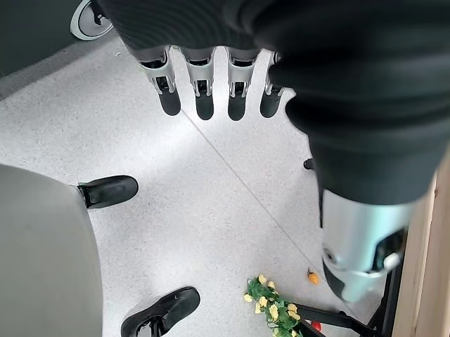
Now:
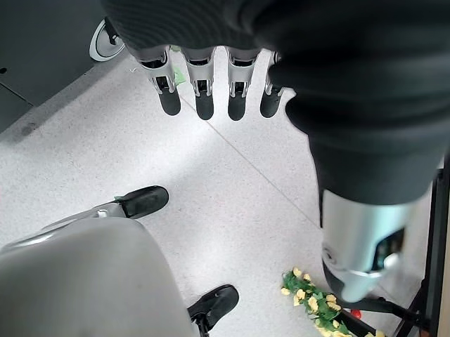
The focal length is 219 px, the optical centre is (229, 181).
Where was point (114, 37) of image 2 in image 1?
[100, 17]
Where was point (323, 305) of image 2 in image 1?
[284, 314]
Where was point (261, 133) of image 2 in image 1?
[242, 137]
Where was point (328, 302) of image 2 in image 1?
[288, 311]
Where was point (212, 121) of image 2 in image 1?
[194, 117]
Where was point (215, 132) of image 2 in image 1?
[196, 129]
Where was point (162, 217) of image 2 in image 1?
[129, 209]
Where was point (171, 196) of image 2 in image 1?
[141, 188]
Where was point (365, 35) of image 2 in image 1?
on the gripper
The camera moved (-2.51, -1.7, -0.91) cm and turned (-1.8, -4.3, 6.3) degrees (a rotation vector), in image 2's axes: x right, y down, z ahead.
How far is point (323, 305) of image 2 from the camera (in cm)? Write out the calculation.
In image 1: (284, 314)
Lens distortion: small
Without the rotation = (284, 314) rotated by (1.8, 4.3, -6.3) degrees = (315, 300)
Shift in x = 315 - 323 = -8 px, too small to triangulate
Depth: about 53.5 cm
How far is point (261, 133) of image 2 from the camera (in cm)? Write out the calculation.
In image 1: (242, 137)
Lens distortion: small
Without the rotation = (242, 137) rotated by (1.8, 4.3, -6.3) degrees = (253, 127)
Shift in x = 253 - 261 = -8 px, too small to triangulate
Depth: about 68.7 cm
